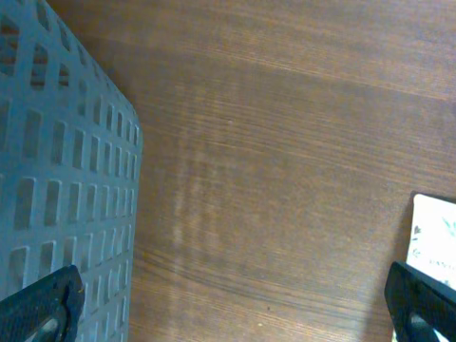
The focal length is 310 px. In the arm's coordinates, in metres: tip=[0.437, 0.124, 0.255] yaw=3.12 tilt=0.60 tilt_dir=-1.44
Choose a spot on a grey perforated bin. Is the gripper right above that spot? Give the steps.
Grey perforated bin: at (40, 165)
Going straight down, the gripper lands at: (260, 232)
Offset right in the image ≈ -0.113 m
Offset up in the image ≈ 0.046 m
Image right, in the arm's axes = (cos(yaw), sin(yaw)) = (cos(3.12), sin(3.12)) = (-1.000, 0.022)
Image up, in the arm's axes = (-sin(yaw), cos(yaw)) = (-0.022, -1.000)
Move = offset right × image right + offset up × image up = -0.113 × (-1.000, 0.022) + 0.046 × (-0.022, -1.000) = (0.112, -0.048) m
Target = tip + move = (0.437, 0.124) + (0.112, -0.048) = (0.549, 0.076) m
Length of the move = √(0.112² + (-0.048)²) = 0.122 m
Lined up (within 0.02 m)? 0.122 ≥ 0.02, so no
